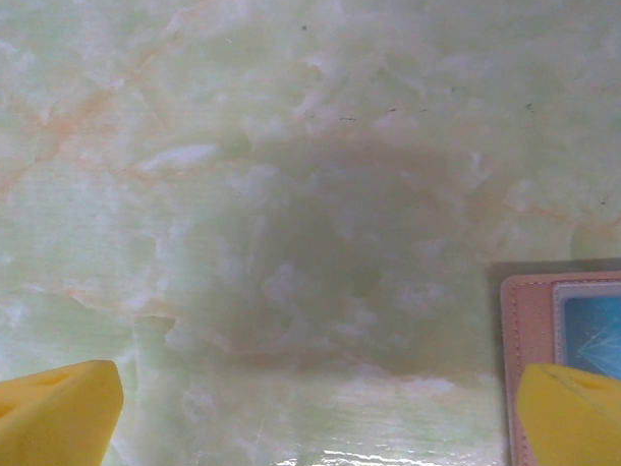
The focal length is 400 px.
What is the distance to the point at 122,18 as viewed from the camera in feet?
0.524

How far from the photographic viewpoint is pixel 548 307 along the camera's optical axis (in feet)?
0.443

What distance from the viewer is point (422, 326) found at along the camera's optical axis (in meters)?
0.143

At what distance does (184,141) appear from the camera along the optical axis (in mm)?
154

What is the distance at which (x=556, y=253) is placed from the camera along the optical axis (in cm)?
14.2

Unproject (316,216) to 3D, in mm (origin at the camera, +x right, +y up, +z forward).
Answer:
(2, 6, 148)

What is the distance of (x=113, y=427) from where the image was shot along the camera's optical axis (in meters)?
0.094

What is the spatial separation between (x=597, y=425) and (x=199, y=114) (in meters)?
0.149

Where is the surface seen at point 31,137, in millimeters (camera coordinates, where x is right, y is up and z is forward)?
(-111, 38, 158)

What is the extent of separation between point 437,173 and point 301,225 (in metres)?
0.053

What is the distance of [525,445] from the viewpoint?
13.4 cm

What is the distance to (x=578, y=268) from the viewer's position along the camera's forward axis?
0.462 feet

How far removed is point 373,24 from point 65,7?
0.124m

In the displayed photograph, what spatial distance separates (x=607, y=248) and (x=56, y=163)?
20.9cm

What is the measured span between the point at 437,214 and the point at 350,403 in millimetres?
75

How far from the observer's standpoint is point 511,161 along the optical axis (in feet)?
0.477

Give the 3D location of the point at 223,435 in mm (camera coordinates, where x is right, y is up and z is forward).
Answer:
(-31, -73, 144)

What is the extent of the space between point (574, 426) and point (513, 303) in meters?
0.072
